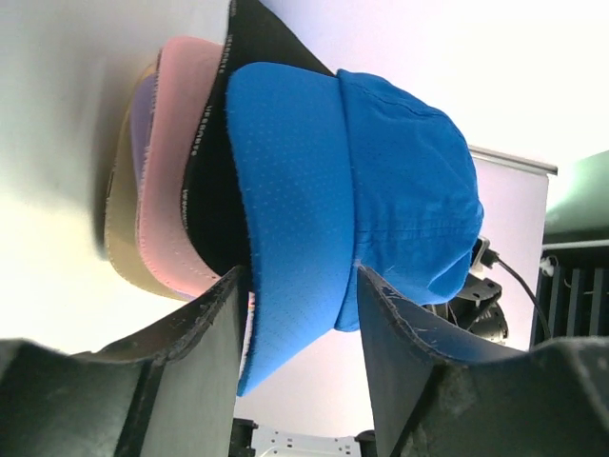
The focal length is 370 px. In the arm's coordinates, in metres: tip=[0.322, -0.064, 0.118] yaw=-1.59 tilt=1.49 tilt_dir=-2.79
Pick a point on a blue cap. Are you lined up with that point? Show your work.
Blue cap: pixel (381, 171)
Spot straight below the gripper: (301, 275)
Offset right in the picture ≈ 0.036 m
Offset up in the picture ≈ -0.041 m (measured in the arm's xy plane; from this camera angle, the point appears above the landing spot)
Picture right, in the arm's axes = (cos(yaw), sin(yaw)) = (cos(-1.59), sin(-1.59)) = (-0.019, -1.000)
Picture up, in the arm's axes = (-sin(yaw), cos(yaw)) = (1.000, -0.019)
Move = offset right × picture right + offset up × picture up = 0.036 × (-0.019, -1.000) + (-0.041) × (1.000, -0.019) = (-0.042, -0.035) m
New position = tip + move = (0.322, -0.064) + (-0.042, -0.035) = (0.280, -0.099) m
Distance to move = √((-0.042)² + (-0.035)²) = 0.055 m
Lined up (within 0.02 m)? 0.055 ≥ 0.02, so no
